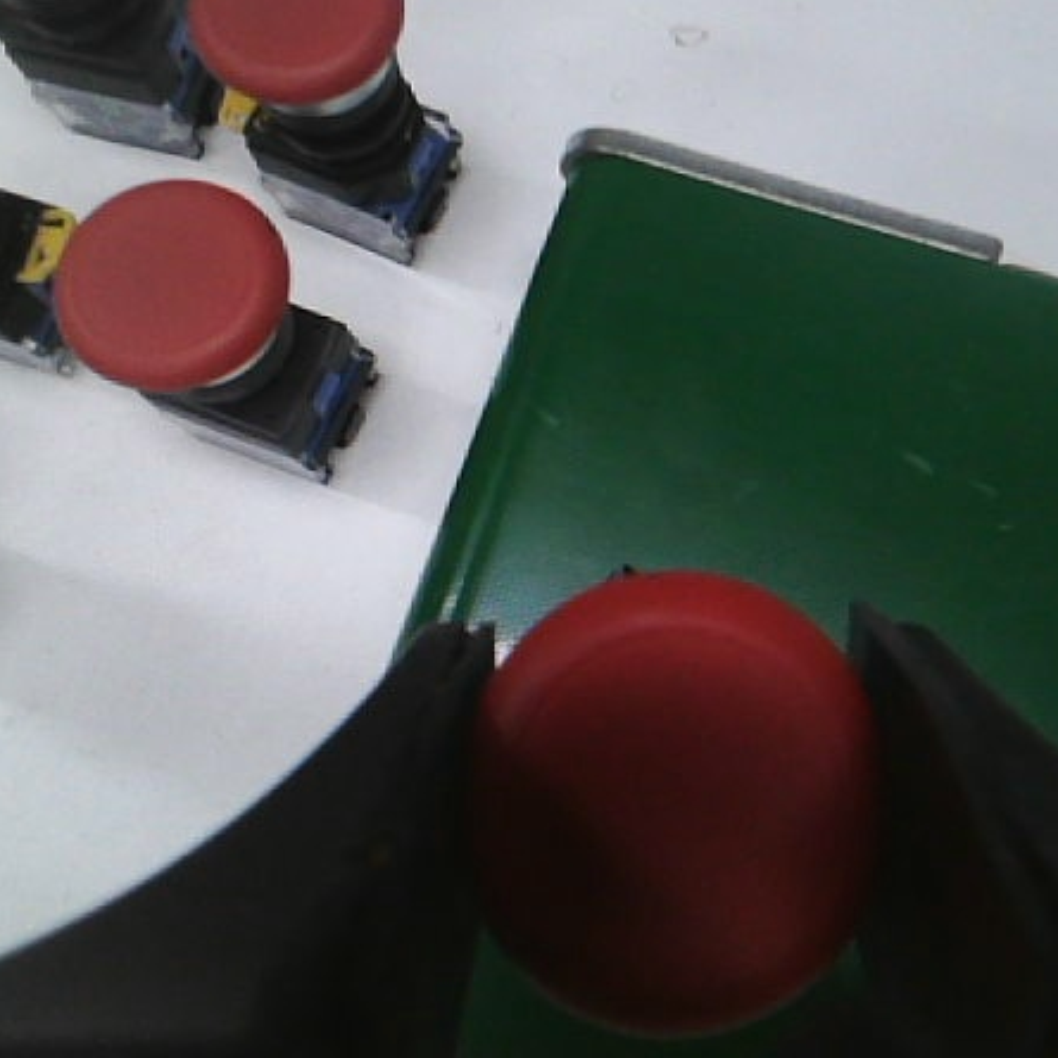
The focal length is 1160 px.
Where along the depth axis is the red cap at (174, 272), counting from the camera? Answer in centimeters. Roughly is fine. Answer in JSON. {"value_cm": 19}
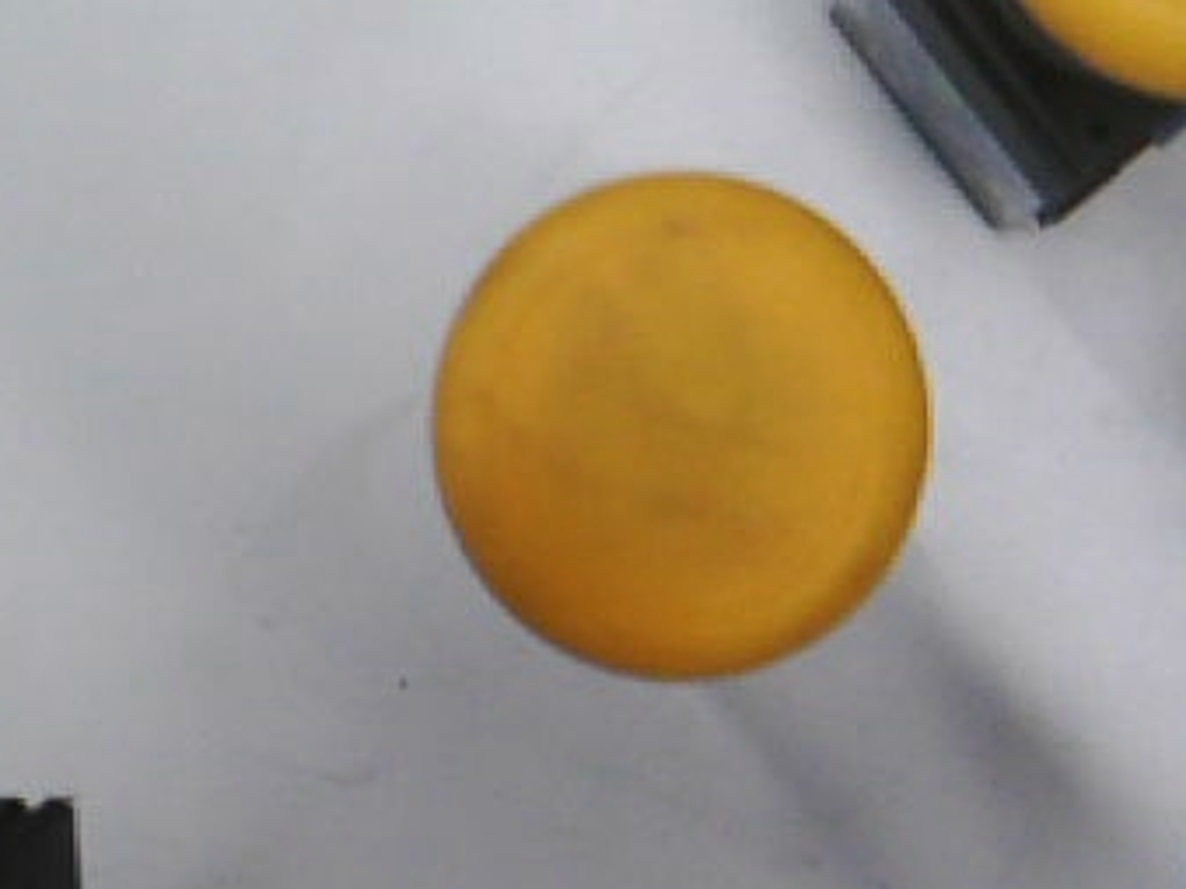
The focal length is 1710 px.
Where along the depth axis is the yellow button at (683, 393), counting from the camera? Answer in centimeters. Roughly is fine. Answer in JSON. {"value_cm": 13}
